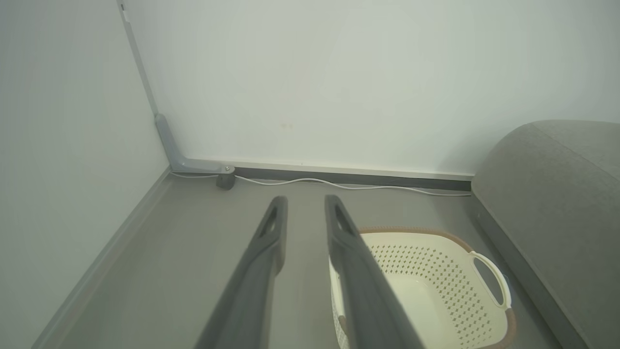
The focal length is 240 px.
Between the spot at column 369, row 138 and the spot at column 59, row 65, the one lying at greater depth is the spot at column 369, row 138.
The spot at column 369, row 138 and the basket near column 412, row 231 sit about 36.0 cm from each other.
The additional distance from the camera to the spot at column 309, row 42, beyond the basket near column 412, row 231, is 7.9 cm.
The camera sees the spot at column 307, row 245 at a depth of 65.2 cm.
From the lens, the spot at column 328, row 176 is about 85.7 cm away.
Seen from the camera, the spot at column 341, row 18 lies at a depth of 55.5 cm.
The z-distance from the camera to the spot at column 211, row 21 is 56.2 cm.
